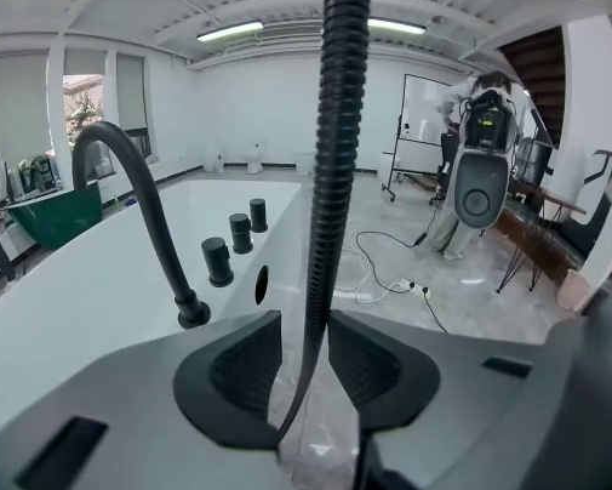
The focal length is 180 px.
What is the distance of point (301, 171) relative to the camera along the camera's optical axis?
3342mm

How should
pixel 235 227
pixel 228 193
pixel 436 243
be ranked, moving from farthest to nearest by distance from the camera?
pixel 436 243 > pixel 228 193 > pixel 235 227

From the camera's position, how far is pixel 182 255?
0.992 meters

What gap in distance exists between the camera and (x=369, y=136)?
328.6cm

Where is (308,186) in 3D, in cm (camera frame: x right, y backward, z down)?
(4.0, -277.1, -92.6)

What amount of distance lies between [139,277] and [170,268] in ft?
2.775

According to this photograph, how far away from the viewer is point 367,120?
310.7 centimetres

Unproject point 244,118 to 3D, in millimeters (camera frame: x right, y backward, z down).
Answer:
(-1382, -3365, -2796)

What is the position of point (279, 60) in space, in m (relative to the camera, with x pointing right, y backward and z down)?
(-0.531, -2.592, -3.713)

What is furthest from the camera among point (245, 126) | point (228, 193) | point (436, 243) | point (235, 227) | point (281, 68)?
point (245, 126)

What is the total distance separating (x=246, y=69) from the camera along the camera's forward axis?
2741 mm

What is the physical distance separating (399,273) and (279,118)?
3.786m

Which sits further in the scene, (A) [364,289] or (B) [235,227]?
(A) [364,289]

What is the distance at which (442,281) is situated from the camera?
1.083 meters

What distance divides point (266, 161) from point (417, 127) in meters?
3.163

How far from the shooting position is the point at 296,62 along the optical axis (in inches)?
102.36

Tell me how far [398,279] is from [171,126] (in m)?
4.655

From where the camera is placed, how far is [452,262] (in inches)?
49.06

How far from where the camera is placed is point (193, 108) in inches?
123.94

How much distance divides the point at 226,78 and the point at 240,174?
2.311 m

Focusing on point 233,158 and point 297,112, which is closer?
point 297,112

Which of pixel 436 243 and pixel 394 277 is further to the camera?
pixel 436 243

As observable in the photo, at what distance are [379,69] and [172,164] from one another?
472.4 cm
